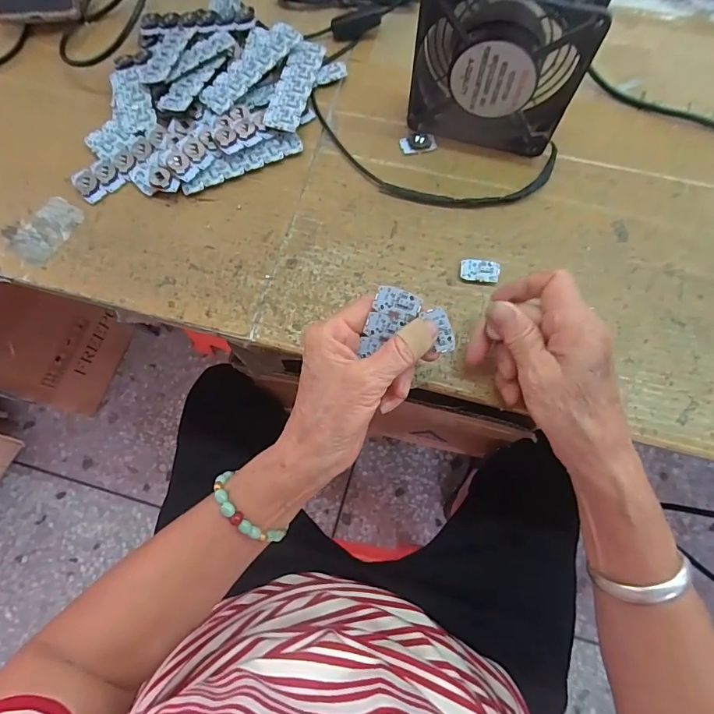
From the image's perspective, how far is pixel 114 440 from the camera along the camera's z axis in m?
1.081

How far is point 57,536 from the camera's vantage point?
3.356 feet

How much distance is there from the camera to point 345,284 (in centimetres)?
34.5

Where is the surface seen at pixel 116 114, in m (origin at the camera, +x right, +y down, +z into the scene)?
(-0.212, -0.214, 0.384)

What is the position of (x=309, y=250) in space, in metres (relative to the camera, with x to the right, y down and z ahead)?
(-0.038, -0.085, 0.348)

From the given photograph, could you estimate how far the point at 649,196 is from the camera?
360 mm

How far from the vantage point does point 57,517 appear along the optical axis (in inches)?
40.84

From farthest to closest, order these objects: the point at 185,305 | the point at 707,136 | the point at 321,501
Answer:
1. the point at 321,501
2. the point at 707,136
3. the point at 185,305

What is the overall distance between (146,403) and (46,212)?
2.698ft

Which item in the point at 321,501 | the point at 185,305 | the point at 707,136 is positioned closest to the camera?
the point at 185,305

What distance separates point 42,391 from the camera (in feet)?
2.964

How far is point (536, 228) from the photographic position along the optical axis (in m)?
0.353

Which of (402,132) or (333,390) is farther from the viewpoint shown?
(402,132)

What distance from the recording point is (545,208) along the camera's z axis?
0.358 meters

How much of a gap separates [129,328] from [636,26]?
3.772 feet

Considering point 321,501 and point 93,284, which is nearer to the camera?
point 93,284

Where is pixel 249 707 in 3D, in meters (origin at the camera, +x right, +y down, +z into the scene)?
(-0.058, 0.188, 0.234)

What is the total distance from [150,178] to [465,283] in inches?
10.78

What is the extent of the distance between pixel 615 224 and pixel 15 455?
4.295ft

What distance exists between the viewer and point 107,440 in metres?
1.083

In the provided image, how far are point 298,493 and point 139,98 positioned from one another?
0.362m

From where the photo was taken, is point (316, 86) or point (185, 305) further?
point (316, 86)

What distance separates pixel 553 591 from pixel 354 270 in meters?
0.383
